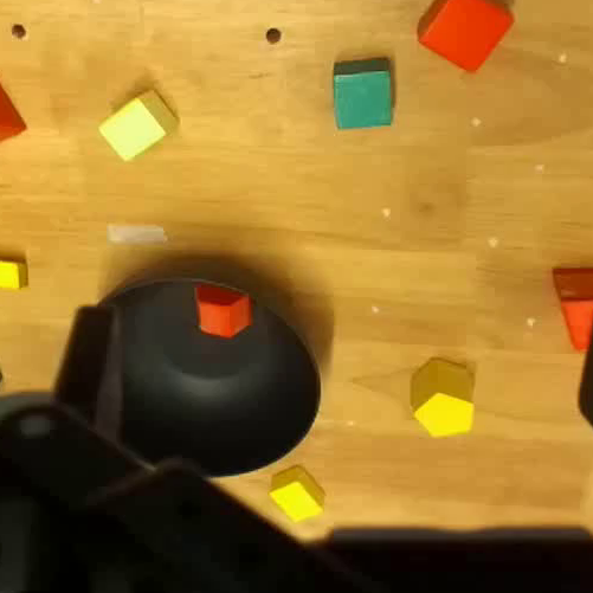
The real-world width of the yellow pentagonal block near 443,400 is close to 1.7 inches.
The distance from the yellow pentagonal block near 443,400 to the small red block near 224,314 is 6.4 inches.
